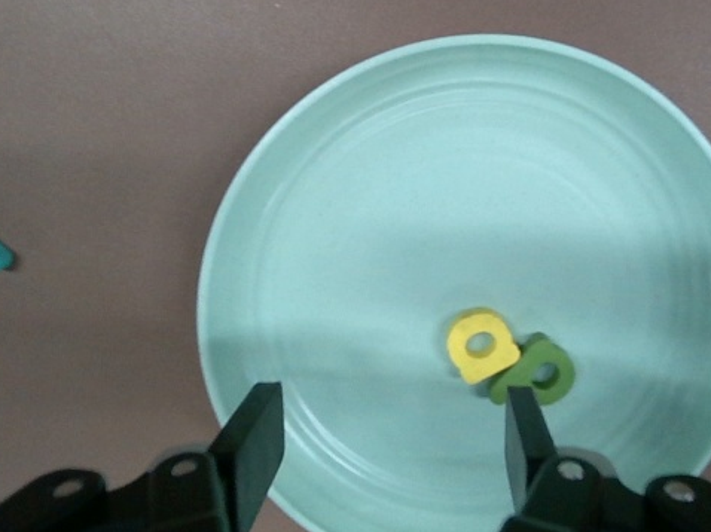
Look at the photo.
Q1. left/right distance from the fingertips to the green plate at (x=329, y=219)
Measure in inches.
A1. left 1.1 in

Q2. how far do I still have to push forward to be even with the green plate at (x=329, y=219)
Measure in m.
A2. about 0.056 m

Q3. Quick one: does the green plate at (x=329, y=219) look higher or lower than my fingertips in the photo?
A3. higher

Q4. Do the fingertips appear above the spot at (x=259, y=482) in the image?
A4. yes

